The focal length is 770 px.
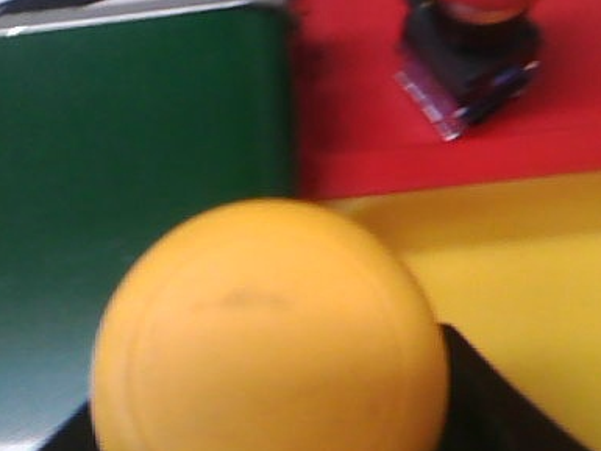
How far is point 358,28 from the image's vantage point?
0.901 ft

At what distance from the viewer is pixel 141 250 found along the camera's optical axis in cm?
18.1

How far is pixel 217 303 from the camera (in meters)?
0.079

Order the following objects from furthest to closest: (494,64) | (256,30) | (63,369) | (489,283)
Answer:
(489,283) > (494,64) > (256,30) > (63,369)

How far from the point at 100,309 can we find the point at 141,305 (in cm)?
10.0

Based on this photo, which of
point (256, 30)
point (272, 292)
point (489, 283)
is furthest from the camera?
point (489, 283)

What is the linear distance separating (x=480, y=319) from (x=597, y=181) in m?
0.054

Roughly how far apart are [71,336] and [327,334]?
11.2cm

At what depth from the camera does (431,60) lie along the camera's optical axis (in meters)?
0.231

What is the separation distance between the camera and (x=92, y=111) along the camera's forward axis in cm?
19.2

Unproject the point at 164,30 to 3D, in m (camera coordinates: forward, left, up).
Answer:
(0.198, 0.036, 0.051)

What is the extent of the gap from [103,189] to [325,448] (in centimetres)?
12.4

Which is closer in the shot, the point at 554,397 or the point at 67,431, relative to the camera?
the point at 67,431

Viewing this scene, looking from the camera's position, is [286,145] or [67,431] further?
[286,145]

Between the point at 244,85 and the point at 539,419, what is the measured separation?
0.126 m

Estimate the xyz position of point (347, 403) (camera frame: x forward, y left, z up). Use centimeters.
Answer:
(7.8, -0.5, -1.8)

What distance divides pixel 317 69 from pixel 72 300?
13.1cm

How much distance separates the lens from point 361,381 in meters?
0.078

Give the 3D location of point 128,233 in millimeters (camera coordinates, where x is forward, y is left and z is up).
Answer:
(182, 41, -2)

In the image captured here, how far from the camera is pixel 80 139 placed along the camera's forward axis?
0.190 m

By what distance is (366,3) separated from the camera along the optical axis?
10.95 inches

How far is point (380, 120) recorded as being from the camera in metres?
0.262

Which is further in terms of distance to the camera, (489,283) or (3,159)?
(489,283)
